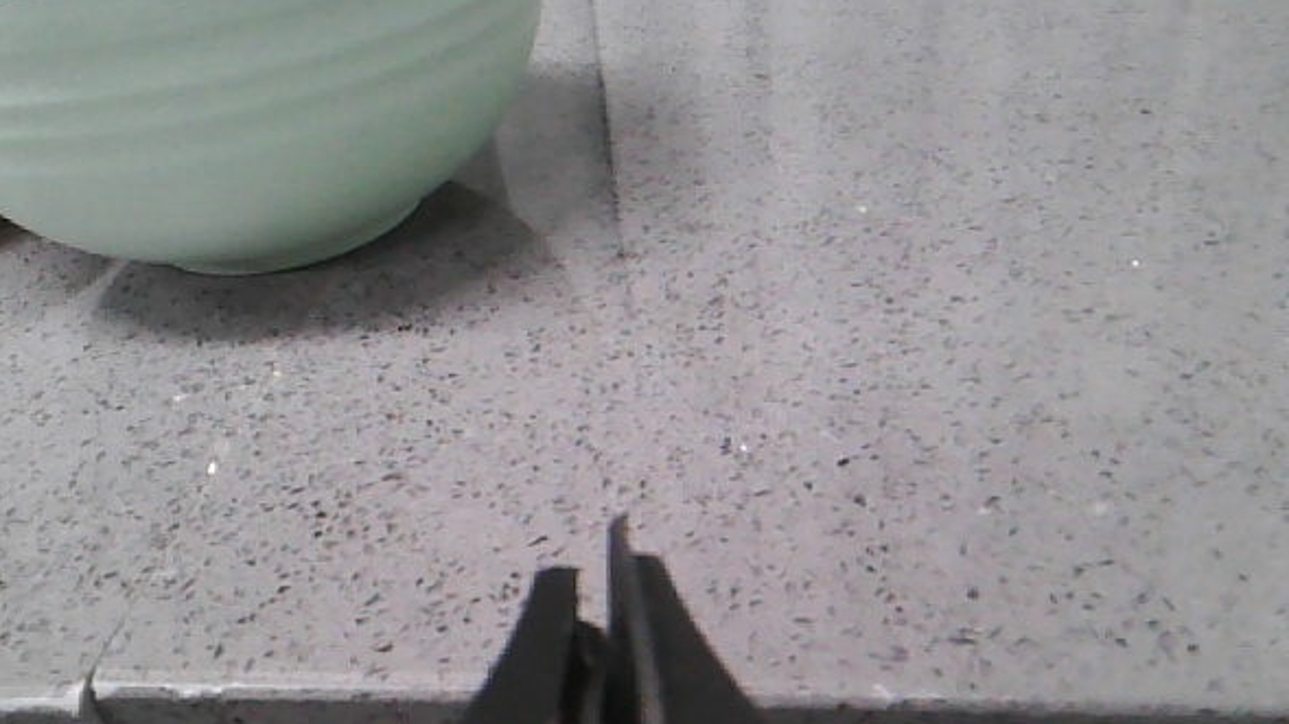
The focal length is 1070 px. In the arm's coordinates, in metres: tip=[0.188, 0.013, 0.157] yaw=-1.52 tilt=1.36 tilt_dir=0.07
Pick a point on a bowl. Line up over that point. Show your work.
Bowl: pixel (202, 60)
Going straight down, the gripper lands: below the picture
Offset right in the picture ~ -0.079 m
Offset up in the picture ~ 0.142 m
Picture right, in the arm's axes = (cos(yaw), sin(yaw)) = (cos(-1.52), sin(-1.52)) = (0.051, -0.999)
Picture up, in the arm's axes = (-sin(yaw), cos(yaw)) = (0.999, 0.051)
Move = offset right * picture right + offset up * picture up = -0.079 * (0.051, -0.999) + 0.142 * (0.999, 0.051) = (0.138, 0.086) m
Target = tip + move = (0.188, 0.013) + (0.138, 0.086) = (0.326, 0.099) m
Length of the move = sqrt(0.138**2 + 0.086**2) = 0.163 m
Lined up before moving (within 0.02 m)? 0.163 >= 0.02, so no
